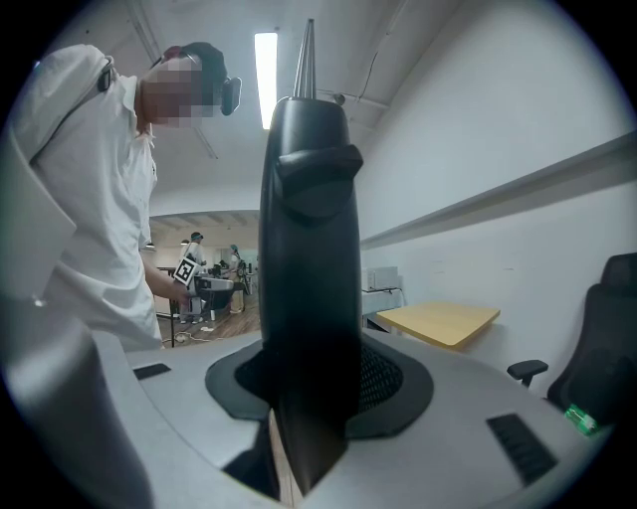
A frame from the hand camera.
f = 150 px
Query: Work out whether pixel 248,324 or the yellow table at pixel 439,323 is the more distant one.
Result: Pixel 248,324
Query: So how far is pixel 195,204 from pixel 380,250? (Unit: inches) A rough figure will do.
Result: 132 in
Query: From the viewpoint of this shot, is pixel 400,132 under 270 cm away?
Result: Yes
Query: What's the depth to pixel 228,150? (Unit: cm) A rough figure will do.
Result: 213 cm
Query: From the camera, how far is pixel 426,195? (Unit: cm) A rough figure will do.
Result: 115 cm
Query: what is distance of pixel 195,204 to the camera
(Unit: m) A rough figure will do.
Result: 2.29 m
